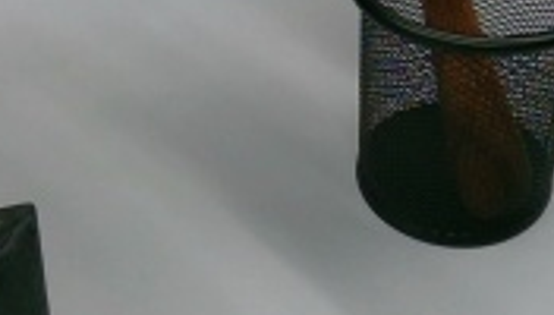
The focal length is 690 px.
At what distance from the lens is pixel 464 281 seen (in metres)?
0.253

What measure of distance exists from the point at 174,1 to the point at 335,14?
0.095 m

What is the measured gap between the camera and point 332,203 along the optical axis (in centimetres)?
28.7

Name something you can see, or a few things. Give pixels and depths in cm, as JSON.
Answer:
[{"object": "cup", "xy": [476, 105], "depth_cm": 21.7}]

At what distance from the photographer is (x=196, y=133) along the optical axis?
1.068 feet

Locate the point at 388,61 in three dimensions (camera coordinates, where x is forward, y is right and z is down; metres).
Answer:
(0.223, 0.037, -0.031)

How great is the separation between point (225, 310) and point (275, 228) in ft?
0.139

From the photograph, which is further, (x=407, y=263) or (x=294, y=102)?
(x=294, y=102)

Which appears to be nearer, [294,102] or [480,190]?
[480,190]

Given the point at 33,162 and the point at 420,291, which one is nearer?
the point at 420,291

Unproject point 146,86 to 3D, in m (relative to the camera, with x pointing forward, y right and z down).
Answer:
(0.353, -0.065, -0.036)

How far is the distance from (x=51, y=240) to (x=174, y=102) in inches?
3.71

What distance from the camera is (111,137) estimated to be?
328mm

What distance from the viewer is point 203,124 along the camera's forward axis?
33.0cm

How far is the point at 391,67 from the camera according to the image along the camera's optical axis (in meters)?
0.223

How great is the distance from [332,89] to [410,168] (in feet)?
0.335

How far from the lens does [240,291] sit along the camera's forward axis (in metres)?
0.259

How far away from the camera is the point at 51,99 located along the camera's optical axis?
0.352 meters
